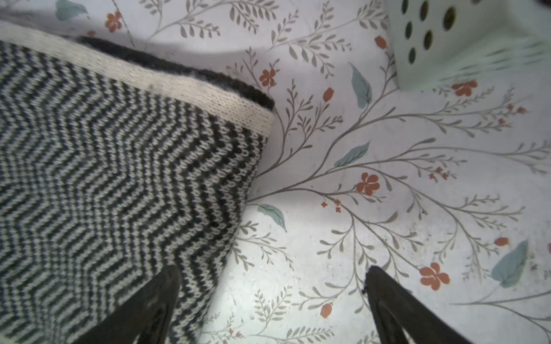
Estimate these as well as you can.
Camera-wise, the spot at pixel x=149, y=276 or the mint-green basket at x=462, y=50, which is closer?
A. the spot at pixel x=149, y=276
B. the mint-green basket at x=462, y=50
B. the mint-green basket at x=462, y=50
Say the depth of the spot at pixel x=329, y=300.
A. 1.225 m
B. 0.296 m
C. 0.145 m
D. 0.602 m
C. 0.145 m
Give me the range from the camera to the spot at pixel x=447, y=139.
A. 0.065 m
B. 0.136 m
B. 0.136 m
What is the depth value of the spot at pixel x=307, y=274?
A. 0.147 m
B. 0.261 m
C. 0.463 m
A. 0.147 m
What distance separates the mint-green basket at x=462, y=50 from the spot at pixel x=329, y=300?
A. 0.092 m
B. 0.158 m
B. 0.158 m
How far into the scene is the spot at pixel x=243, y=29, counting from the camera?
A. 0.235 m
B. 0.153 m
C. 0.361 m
B. 0.153 m
